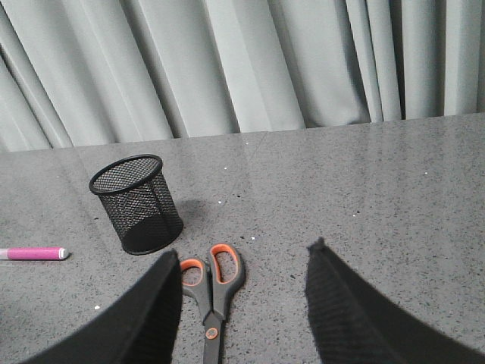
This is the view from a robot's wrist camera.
Do I correct left or right to get aligned with the scissors near [213, 293]?
Relative to the gripper, the scissors near [213, 293] are on the left.
In the gripper's frame, what's the up/down move from the current aim to the scissors near [213, 293]? No need to be exact.
To bring the jaws onto the scissors near [213, 293] vertically in the wrist view, the gripper should travel 17 centimeters down.
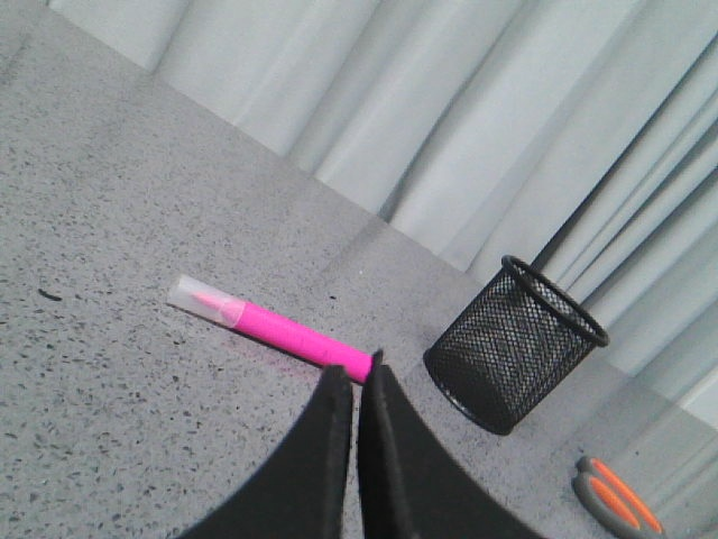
Do I correct left or right to get aligned with the scissors near [601, 491]?
Relative to the gripper, the scissors near [601, 491] are on the right.
In the gripper's frame, what's the up/down move from the current aim to the scissors near [601, 491]? No need to be exact.
To bring the jaws onto the scissors near [601, 491] vertically in the wrist view, the gripper should travel 22 centimeters down.
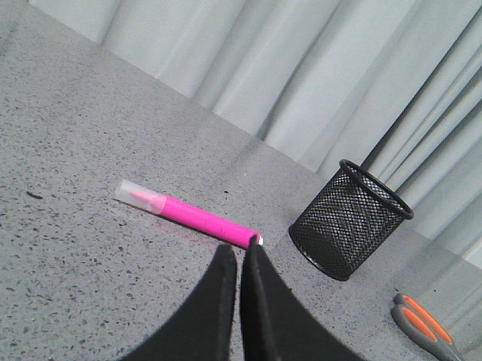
Do I correct left or right to get aligned with the scissors near [410, 316]?
Relative to the gripper, the scissors near [410, 316] are on the right.
In the gripper's frame, what's the up/down move from the current aim to the scissors near [410, 316]? No need to be exact.
To bring the jaws onto the scissors near [410, 316] vertically in the wrist view, the gripper should travel 21 centimeters down.
